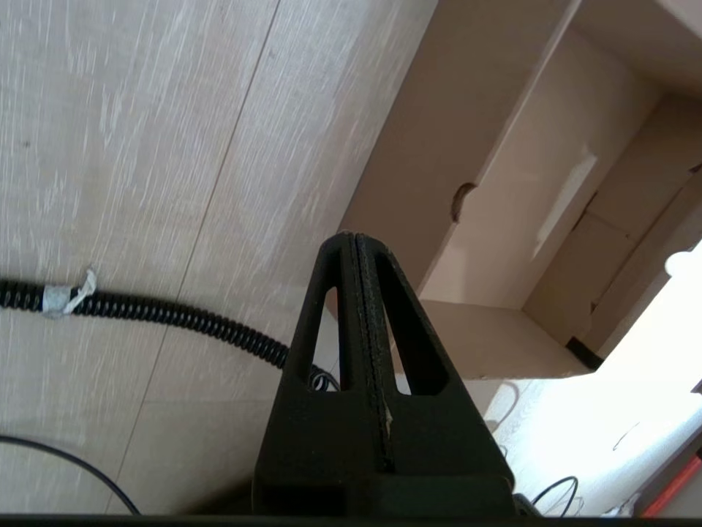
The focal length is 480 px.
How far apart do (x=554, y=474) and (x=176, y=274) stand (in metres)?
1.05

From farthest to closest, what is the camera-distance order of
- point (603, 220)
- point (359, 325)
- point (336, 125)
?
point (603, 220) → point (336, 125) → point (359, 325)

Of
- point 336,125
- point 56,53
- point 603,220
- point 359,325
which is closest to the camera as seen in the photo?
point 359,325

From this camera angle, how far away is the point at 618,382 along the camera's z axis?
971 millimetres

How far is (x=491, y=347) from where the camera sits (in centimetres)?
49.9

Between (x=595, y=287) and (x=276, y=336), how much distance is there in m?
0.37

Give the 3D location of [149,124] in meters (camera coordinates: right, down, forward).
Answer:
(-0.142, -0.098, 0.323)

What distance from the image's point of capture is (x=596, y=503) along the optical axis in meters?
1.39

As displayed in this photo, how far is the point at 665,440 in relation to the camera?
132.9 centimetres

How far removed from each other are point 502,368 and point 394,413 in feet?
1.37

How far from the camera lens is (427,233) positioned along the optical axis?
1.152 feet

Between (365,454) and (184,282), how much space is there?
36.6 centimetres

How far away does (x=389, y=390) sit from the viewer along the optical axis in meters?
0.08

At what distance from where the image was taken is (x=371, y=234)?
1.332 ft

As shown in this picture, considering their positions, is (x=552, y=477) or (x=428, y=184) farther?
(x=552, y=477)

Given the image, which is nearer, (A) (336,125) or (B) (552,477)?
(A) (336,125)

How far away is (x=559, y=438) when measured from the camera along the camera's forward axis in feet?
3.28

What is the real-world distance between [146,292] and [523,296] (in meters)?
0.46

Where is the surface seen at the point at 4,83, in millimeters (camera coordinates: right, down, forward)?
(-213, -110, 273)

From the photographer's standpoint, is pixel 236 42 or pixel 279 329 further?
pixel 279 329

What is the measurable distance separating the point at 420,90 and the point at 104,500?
1.782ft

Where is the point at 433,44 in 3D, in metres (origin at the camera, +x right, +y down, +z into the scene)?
(0.061, -0.166, 0.367)

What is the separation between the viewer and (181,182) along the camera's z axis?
356 mm
